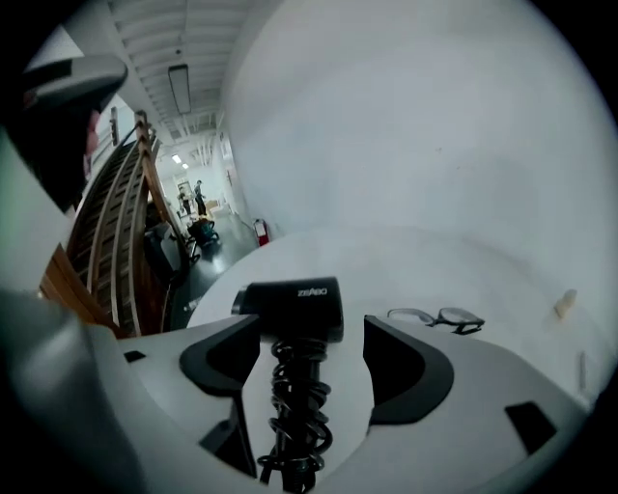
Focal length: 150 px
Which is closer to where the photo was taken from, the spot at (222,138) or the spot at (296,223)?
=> The spot at (296,223)
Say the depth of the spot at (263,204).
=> Roughly 1.53 m
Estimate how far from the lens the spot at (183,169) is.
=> Roughly 3.72 m
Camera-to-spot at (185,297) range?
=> Roughly 1.91 m
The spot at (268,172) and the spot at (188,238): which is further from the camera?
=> The spot at (188,238)
